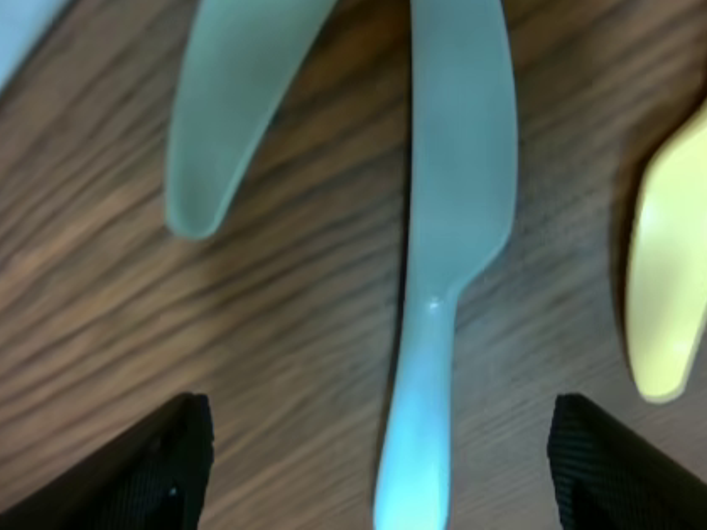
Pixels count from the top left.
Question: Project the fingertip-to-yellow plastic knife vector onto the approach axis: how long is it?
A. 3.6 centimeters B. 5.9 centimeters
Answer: A.

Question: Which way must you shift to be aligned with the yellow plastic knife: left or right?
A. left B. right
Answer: B.

